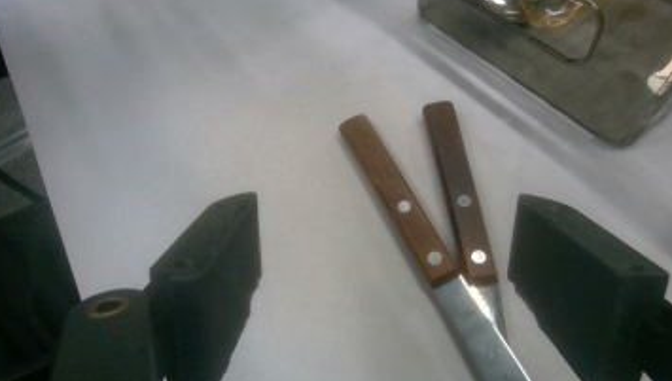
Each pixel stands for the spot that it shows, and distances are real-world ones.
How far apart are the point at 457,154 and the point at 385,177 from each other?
0.036m

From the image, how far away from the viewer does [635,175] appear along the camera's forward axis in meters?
0.186

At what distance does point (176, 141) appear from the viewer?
23.8 centimetres

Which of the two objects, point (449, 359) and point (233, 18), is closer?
point (449, 359)

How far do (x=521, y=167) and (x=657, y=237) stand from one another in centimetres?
6.2

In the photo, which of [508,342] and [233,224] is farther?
[508,342]

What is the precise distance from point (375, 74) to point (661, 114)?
0.143 meters

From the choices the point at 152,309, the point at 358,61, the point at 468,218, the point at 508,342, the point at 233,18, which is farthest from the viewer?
the point at 233,18

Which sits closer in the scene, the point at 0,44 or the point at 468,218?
the point at 468,218

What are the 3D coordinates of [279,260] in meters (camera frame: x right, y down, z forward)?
(-0.026, 0.032, 0.190)

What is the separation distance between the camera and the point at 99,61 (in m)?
0.286

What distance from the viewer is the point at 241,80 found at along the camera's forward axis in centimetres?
25.7

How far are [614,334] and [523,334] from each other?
0.099 metres

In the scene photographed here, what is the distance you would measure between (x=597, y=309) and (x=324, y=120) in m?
0.178

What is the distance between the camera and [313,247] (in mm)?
191

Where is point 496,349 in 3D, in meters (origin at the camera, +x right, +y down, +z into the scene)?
(0.060, 0.059, 0.150)

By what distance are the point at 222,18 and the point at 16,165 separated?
1219mm

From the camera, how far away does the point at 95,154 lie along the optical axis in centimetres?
24.1

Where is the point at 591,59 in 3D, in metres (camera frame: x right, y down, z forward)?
(0.111, -0.057, 0.174)

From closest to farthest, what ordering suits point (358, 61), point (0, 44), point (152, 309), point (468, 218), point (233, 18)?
point (152, 309)
point (468, 218)
point (358, 61)
point (233, 18)
point (0, 44)

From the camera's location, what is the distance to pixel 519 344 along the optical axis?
6.18 inches

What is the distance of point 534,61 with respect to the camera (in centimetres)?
20.3

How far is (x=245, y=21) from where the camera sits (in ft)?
0.940
